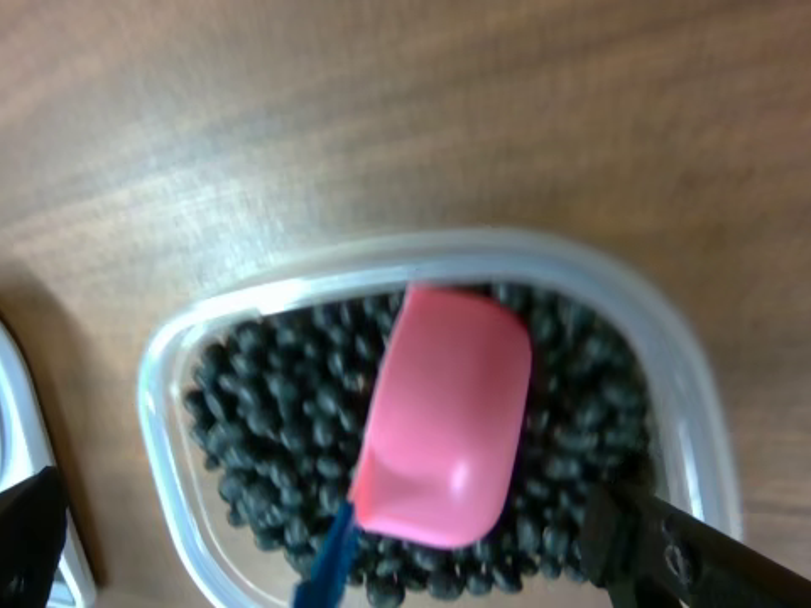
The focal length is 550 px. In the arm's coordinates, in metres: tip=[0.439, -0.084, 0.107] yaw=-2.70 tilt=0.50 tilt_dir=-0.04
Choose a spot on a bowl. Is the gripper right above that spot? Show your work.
Bowl: pixel (245, 576)
Going straight down, the gripper lands at: (413, 412)
Gap right in the picture ~ -0.062 m
Gap up in the picture ~ -0.077 m
Picture right, in the arm's axes = (cos(yaw), sin(yaw)) = (cos(-2.70), sin(-2.70)) = (-0.904, -0.427)
Picture up, in the arm's axes = (-sin(yaw), cos(yaw)) = (0.427, -0.904)
Move = gap right * picture right + gap up * picture up = -0.062 * (-0.904, -0.427) + (-0.077) * (0.427, -0.904) = (0.023, 0.096) m
New position = tip + move = (0.439, -0.084) + (0.023, 0.096) = (0.462, 0.012) m
Length of the move = sqrt(0.023**2 + 0.096**2) = 0.099 m
Lined up (within 0.02 m)? 0.099 >= 0.02, so no
